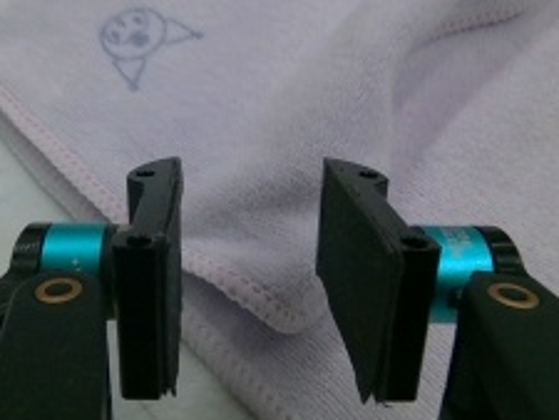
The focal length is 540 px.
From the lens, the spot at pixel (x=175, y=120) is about 0.147 metres away.
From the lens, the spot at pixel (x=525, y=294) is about 0.076 metres away.
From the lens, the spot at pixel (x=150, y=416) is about 0.116 metres away.
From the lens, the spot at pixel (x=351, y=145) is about 0.132 metres away.
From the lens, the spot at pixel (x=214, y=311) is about 0.111 metres away.
